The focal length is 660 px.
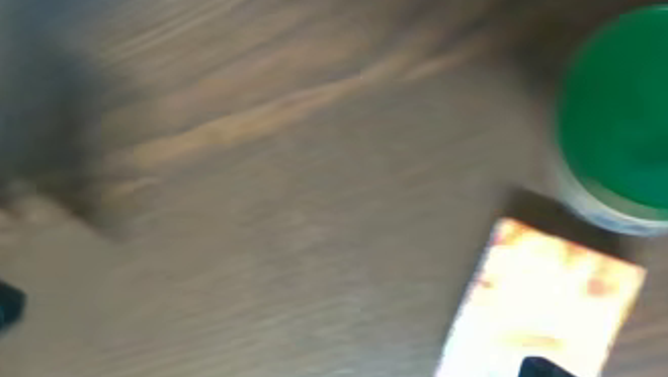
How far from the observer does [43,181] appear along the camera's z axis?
377 mm

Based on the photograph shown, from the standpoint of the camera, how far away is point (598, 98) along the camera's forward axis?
0.226 metres

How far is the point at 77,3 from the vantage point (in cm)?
39.1

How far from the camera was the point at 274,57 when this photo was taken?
349 mm

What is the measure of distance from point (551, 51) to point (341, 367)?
0.569 feet

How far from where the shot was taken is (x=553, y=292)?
27.0 centimetres

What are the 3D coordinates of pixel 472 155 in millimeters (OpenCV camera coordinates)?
(62, -15, 315)

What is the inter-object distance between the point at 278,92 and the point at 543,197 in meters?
0.137

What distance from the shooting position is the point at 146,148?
1.185 ft

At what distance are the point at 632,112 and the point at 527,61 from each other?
0.326ft

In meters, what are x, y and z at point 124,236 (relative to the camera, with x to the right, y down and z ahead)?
(-0.118, 0.027, 0.357)

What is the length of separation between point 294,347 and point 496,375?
98 mm

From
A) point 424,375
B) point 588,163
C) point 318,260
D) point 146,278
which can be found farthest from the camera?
point 146,278

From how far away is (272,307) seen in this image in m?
0.328

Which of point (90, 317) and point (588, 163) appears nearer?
point (588, 163)

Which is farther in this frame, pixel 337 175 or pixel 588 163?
pixel 337 175

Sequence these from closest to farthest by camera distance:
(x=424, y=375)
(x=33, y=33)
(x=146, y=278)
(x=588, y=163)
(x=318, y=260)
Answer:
(x=588, y=163) < (x=424, y=375) < (x=318, y=260) < (x=146, y=278) < (x=33, y=33)

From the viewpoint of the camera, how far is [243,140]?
0.346m

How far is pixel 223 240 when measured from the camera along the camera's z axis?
341mm

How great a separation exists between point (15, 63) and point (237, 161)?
176mm

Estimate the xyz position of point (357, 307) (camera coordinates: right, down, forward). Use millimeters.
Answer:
(10, 56, 318)

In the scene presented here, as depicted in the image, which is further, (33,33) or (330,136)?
(33,33)

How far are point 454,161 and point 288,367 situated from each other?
0.414ft
